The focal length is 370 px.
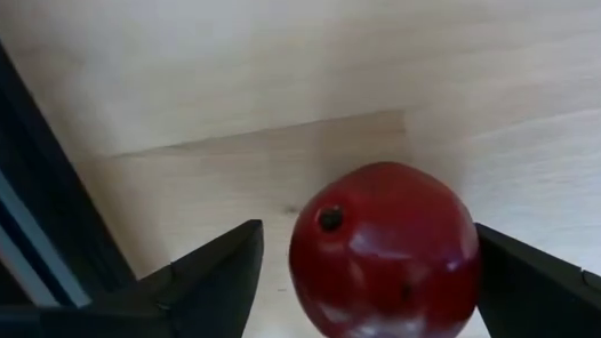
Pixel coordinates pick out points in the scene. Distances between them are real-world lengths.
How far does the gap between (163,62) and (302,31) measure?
4.1 cm

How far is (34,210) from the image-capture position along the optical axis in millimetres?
122

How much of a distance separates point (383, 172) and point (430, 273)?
2.7 cm

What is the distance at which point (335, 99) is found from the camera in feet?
0.34

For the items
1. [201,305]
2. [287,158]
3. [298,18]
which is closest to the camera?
[201,305]

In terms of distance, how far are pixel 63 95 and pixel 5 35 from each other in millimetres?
21

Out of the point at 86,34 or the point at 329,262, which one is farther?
the point at 86,34

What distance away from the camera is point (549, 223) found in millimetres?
111

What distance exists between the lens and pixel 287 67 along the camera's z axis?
10.2 cm

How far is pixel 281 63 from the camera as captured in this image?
10.2 cm

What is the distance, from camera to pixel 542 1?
3.28 inches

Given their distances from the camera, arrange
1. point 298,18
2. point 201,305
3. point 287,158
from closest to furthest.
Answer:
point 201,305, point 298,18, point 287,158

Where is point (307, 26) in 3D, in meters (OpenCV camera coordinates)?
(0.002, -0.037, 0.096)

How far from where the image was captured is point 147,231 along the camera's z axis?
14.1 centimetres

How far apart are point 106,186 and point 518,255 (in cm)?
12.9

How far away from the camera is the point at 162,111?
0.12 meters

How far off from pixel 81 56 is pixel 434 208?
0.11 m

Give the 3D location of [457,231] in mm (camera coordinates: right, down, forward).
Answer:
(36, 14, 82)

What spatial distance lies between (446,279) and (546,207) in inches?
2.16

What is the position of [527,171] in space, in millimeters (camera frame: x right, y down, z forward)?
(67, 1, 104)

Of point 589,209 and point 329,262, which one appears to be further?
point 589,209

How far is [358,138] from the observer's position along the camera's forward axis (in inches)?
4.27
